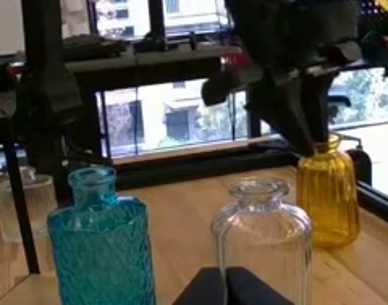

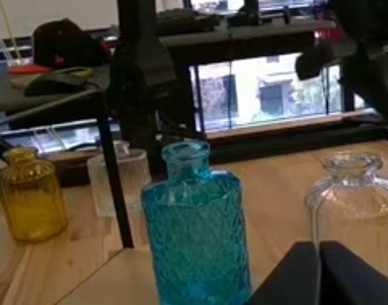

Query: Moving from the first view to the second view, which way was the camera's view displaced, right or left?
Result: left
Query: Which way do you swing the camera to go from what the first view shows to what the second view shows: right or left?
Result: left
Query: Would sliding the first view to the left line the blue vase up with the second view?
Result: no
